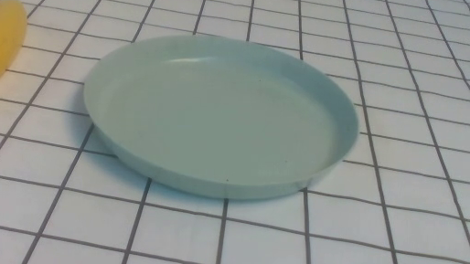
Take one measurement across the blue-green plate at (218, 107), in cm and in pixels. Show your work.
Physical size ≈ 18.8 cm
Opposite edges: (83, 90), (354, 144)
Size in the image = √((354 - 83)² + (144 - 90)²) = 276 px
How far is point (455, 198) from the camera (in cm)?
37.1
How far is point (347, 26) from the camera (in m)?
0.559
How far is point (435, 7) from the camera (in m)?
0.620
